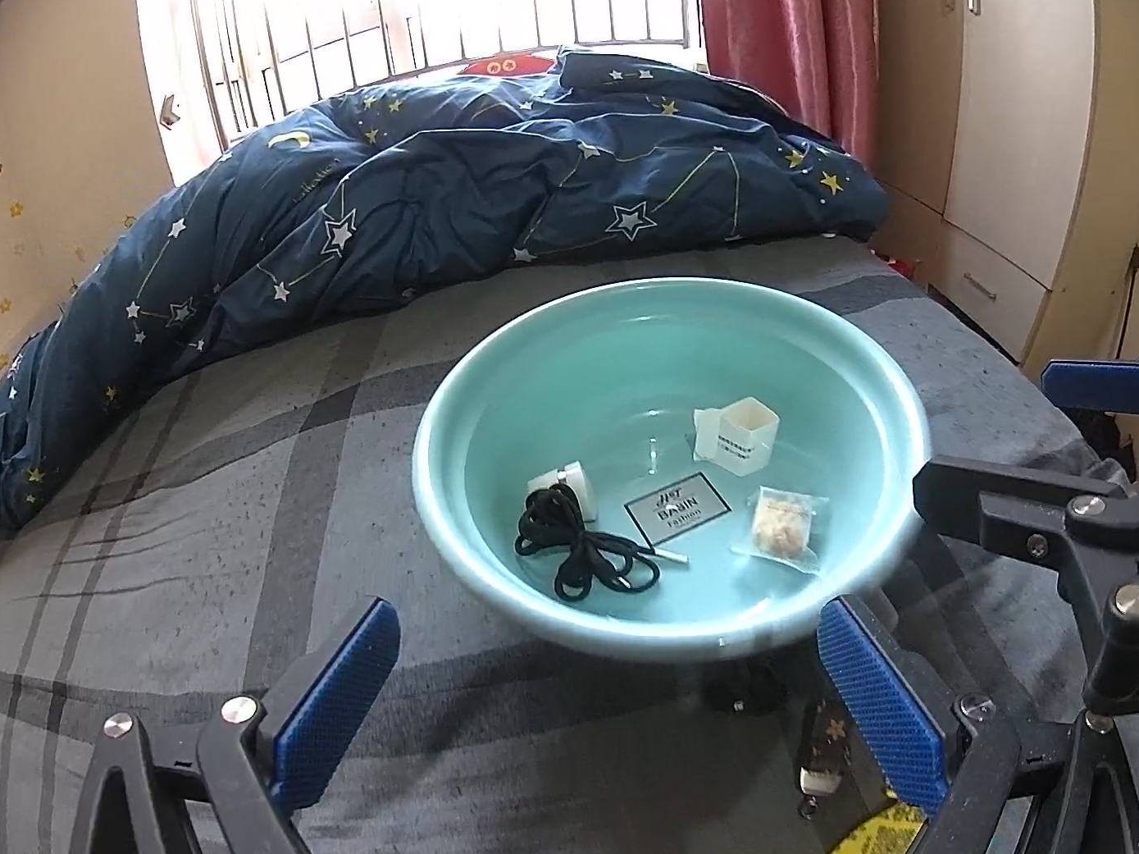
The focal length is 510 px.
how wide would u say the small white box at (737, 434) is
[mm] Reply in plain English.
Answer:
The small white box at (737, 434) has a width of 55 mm.
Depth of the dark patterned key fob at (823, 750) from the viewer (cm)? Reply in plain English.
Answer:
The dark patterned key fob at (823, 750) has a depth from the camera of 19.0 cm.
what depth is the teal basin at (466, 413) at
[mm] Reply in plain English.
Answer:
The teal basin at (466, 413) has a depth from the camera of 289 mm.
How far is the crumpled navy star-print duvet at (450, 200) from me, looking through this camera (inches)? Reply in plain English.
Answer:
The crumpled navy star-print duvet at (450, 200) sits 20.3 in from the camera.
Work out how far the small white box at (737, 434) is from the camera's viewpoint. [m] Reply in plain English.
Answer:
The z-distance from the camera to the small white box at (737, 434) is 0.317 m.
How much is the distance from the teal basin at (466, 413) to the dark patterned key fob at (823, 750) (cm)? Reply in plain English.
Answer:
Measured point to point, the teal basin at (466, 413) and the dark patterned key fob at (823, 750) are 26.4 cm apart.
